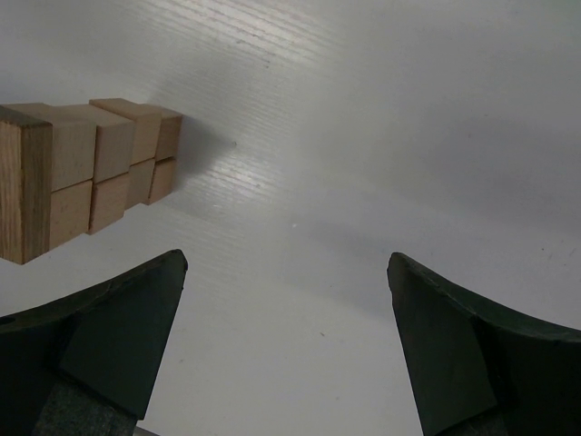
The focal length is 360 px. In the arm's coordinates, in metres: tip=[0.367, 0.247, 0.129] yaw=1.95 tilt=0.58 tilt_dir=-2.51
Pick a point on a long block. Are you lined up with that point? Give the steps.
Long block: at (24, 135)
Where the gripper would land: (318, 193)
Error right in the image ≈ -0.090 m
Error up in the image ≈ 0.052 m
Image right, in the arm's axes = (cos(yaw), sin(yaw)) = (cos(1.95), sin(1.95)) = (-0.370, 0.929)
Image up, in the arm's axes = (-sin(yaw), cos(yaw)) = (-0.929, -0.370)
Move = error right × image right + error up × image up = -0.090 × (-0.370, 0.929) + 0.052 × (-0.929, -0.370) = (-0.015, -0.103) m
New position = tip + move = (0.367, 0.247) + (-0.015, -0.103) = (0.352, 0.144) m
Distance to move = √((-0.015)² + (-0.103)²) = 0.104 m
Lined up (within 0.02 m)? 0.104 ≥ 0.02, so no
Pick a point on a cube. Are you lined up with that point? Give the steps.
Cube: at (115, 131)
Where the gripper would land: (318, 193)
Error right in the image ≈ -0.094 m
Error up in the image ≈ 0.049 m
Image right, in the arm's axes = (cos(yaw), sin(yaw)) = (cos(1.95), sin(1.95)) = (-0.370, 0.929)
Image up, in the arm's axes = (-sin(yaw), cos(yaw)) = (-0.929, -0.370)
Move = error right × image right + error up × image up = -0.094 × (-0.370, 0.929) + 0.049 × (-0.929, -0.370) = (-0.011, -0.105) m
New position = tip + move = (0.367, 0.247) + (-0.011, -0.105) = (0.356, 0.142) m
Distance to move = √((-0.011)² + (-0.105)²) = 0.106 m
Lined up (within 0.02 m)? 0.106 ≥ 0.02, so no
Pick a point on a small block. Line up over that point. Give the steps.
Small block: at (69, 202)
Where the gripper would land: (318, 193)
Error right in the image ≈ -0.102 m
Error up in the image ≈ 0.020 m, after correcting for the viewing angle (in raw pixels, the point is below the landing spot)
Image right, in the arm's axes = (cos(yaw), sin(yaw)) = (cos(1.95), sin(1.95)) = (-0.370, 0.929)
Image up, in the arm's axes = (-sin(yaw), cos(yaw)) = (-0.929, -0.370)
Move = error right × image right + error up × image up = -0.102 × (-0.370, 0.929) + 0.020 × (-0.929, -0.370) = (0.019, -0.102) m
New position = tip + move = (0.367, 0.247) + (0.019, -0.102) = (0.386, 0.145) m
Distance to move = √(0.019² + (-0.102)²) = 0.104 m
Lined up before the move (within 0.02 m)? 0.104 ≥ 0.02, so no
